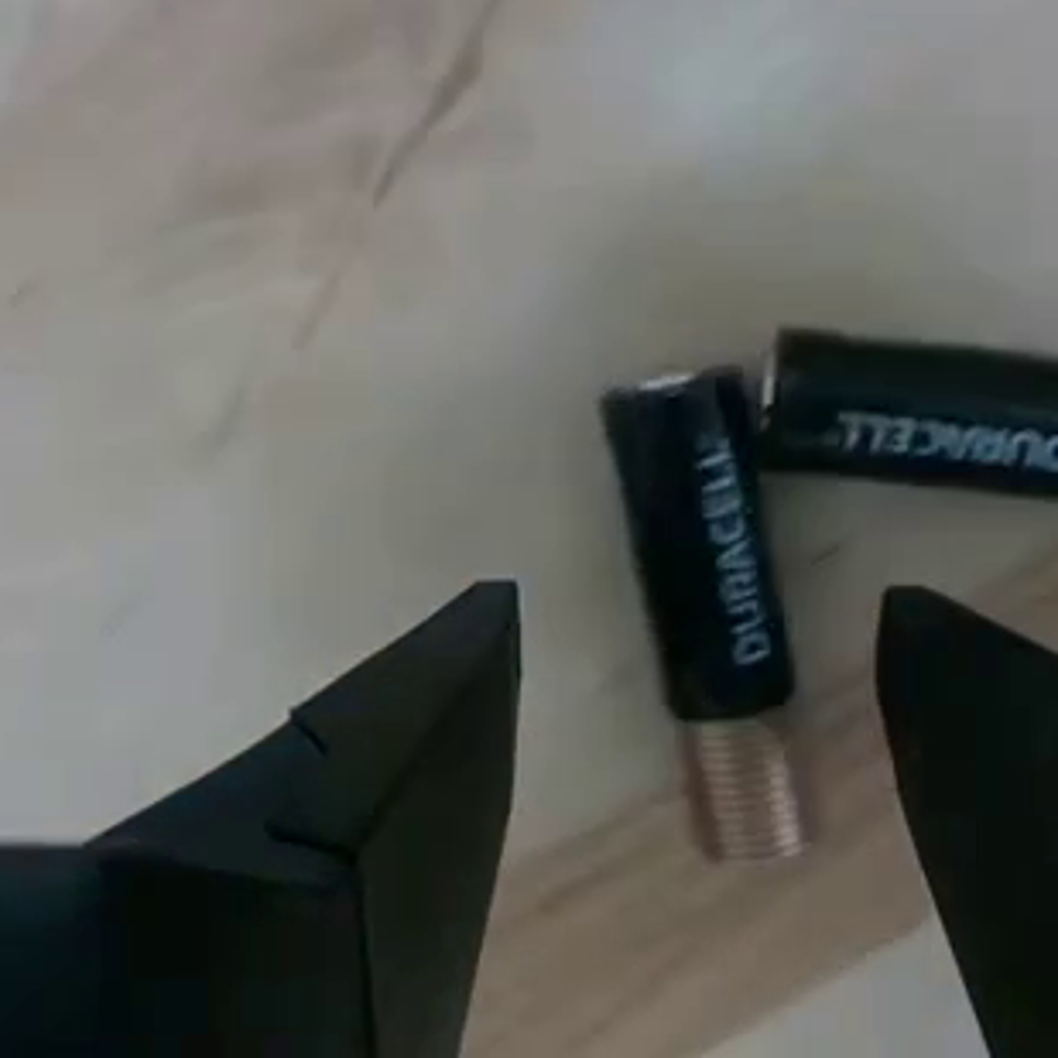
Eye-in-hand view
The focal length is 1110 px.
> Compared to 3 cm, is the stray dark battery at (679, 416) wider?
no
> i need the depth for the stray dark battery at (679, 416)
0.102 m
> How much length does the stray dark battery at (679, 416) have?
0.033 m
